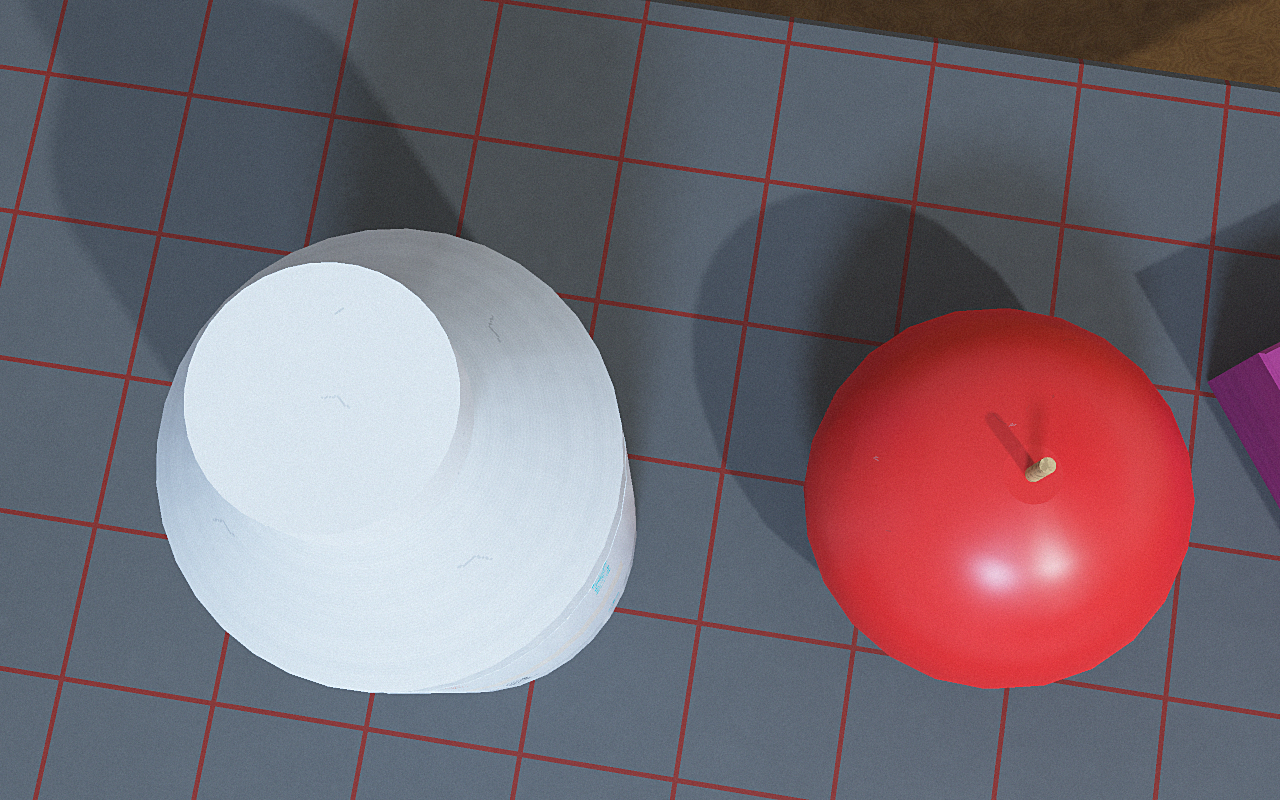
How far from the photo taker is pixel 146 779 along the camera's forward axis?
31.0 cm

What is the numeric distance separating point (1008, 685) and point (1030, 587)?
0.086 feet

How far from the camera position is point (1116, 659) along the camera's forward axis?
0.311 metres

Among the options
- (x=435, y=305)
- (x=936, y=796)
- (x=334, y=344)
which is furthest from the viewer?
(x=936, y=796)

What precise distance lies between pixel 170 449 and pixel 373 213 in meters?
0.123

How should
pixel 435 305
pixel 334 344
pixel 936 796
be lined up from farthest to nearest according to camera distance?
pixel 936 796, pixel 435 305, pixel 334 344

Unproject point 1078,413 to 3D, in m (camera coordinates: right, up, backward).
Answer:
(0.070, -0.002, -0.259)

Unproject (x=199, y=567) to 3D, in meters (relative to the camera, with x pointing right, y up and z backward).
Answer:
(-0.057, -0.022, -0.212)

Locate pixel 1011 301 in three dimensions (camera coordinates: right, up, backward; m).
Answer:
(0.074, 0.020, -0.324)

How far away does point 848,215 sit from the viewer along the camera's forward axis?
1.073 ft

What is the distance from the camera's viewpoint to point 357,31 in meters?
0.336

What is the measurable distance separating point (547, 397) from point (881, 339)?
13.1 cm

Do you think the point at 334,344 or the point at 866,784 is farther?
the point at 866,784

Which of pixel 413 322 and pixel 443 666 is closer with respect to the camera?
pixel 413 322

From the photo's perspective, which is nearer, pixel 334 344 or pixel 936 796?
pixel 334 344

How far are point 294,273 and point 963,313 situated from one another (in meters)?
0.137

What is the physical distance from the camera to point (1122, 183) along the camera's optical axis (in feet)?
1.074

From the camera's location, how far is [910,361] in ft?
0.888

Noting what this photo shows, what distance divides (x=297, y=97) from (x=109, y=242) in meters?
0.048

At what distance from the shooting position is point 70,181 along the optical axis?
0.331 m

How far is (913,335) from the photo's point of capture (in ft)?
0.912

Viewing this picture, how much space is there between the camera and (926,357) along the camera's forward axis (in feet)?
0.884

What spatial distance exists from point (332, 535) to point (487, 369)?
0.033 meters
